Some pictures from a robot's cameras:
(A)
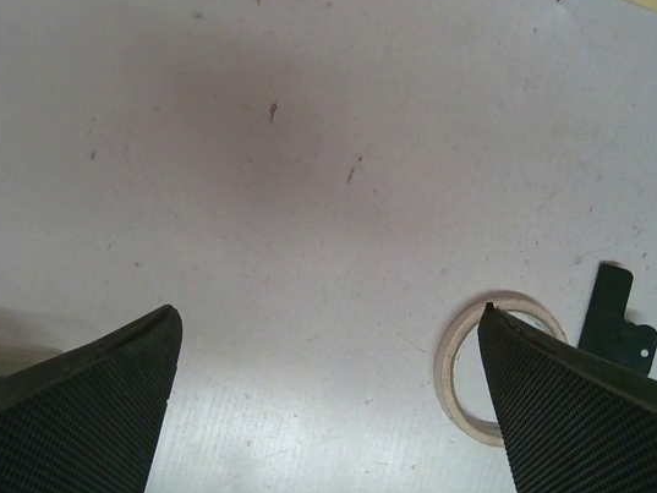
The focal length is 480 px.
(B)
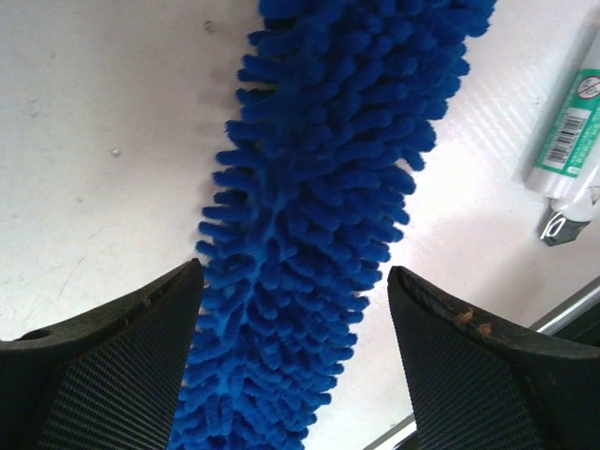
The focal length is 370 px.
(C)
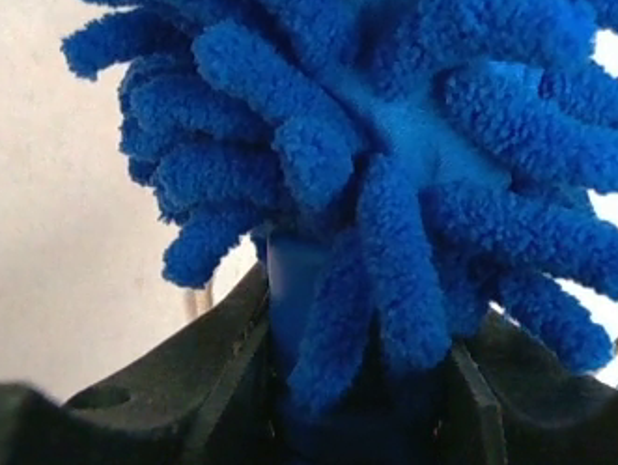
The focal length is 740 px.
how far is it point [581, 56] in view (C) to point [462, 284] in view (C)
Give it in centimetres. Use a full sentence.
The distance separating point [581, 56] in view (C) and point [462, 284] in view (C) is roughly 3.5 cm.
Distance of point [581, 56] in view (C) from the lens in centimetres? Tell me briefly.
Point [581, 56] in view (C) is at a depth of 7.4 cm.
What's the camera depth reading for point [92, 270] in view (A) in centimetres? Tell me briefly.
The camera depth at point [92, 270] in view (A) is 24.9 cm.
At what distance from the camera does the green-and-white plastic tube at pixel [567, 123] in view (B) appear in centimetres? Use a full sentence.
The distance from the camera to the green-and-white plastic tube at pixel [567, 123] in view (B) is 17.5 cm.
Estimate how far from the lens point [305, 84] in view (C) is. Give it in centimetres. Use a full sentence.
The camera sees point [305, 84] in view (C) at a depth of 8.6 cm.
